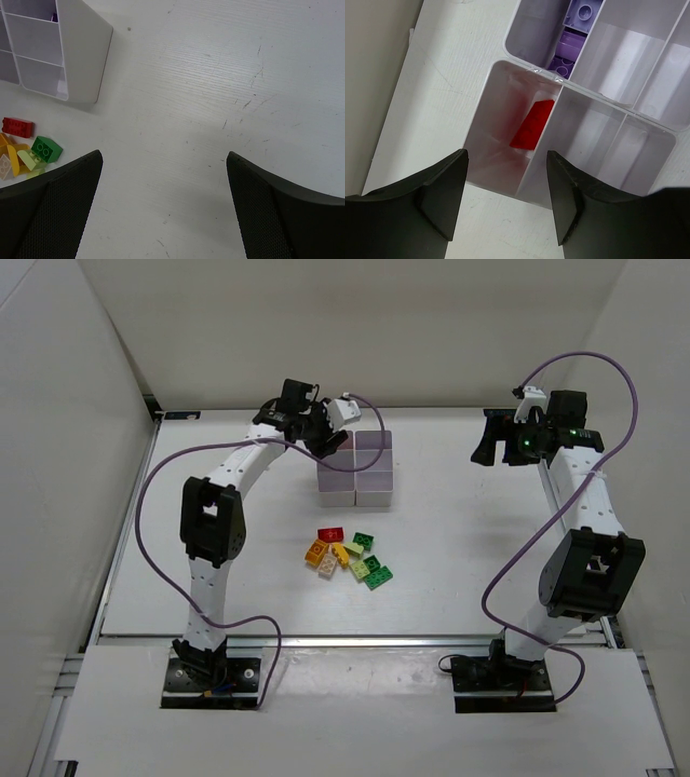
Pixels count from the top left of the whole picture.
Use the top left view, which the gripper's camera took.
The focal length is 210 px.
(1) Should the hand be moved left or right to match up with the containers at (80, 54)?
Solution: That's left.
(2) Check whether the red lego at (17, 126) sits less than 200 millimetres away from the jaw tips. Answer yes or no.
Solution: No.
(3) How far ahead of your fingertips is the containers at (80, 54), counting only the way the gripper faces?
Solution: 204 millimetres from the fingertips.
